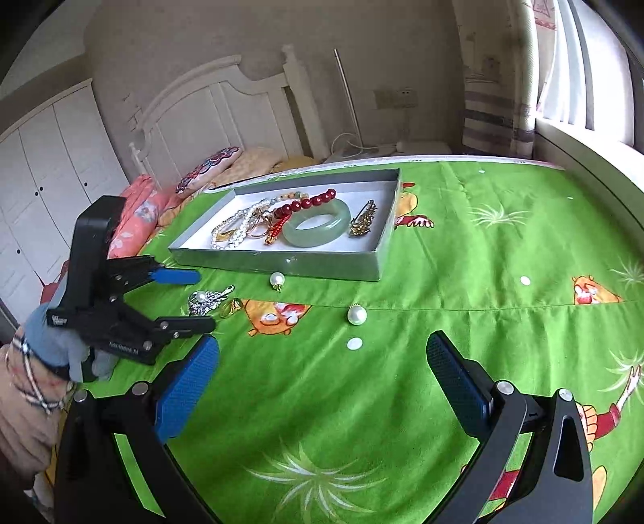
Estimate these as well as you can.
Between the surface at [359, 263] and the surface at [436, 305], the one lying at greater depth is the surface at [359, 263].
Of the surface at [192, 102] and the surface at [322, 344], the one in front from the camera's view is the surface at [322, 344].
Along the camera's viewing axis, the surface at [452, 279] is 177 mm out.
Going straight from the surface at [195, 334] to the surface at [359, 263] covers 165 mm.
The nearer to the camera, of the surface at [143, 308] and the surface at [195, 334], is the surface at [195, 334].
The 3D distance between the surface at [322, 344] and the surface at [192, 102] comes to 1475 mm.
